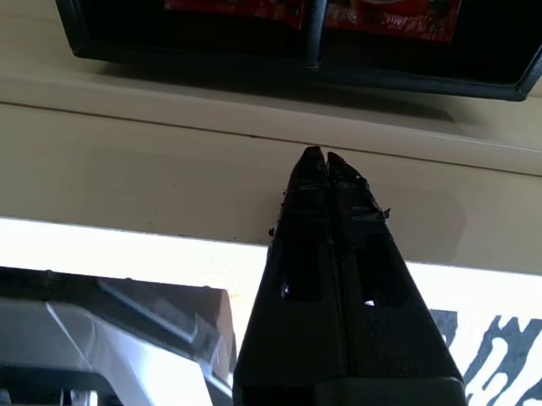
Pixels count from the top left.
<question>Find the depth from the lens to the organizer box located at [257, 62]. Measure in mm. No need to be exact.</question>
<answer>160</answer>
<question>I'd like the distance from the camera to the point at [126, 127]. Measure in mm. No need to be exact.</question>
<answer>161</answer>
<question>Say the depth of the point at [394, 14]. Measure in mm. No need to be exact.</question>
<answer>183</answer>
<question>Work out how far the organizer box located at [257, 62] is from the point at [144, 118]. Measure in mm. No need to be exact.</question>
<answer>48</answer>
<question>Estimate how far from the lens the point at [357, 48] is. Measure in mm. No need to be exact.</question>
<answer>172</answer>
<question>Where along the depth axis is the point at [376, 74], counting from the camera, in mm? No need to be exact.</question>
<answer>159</answer>
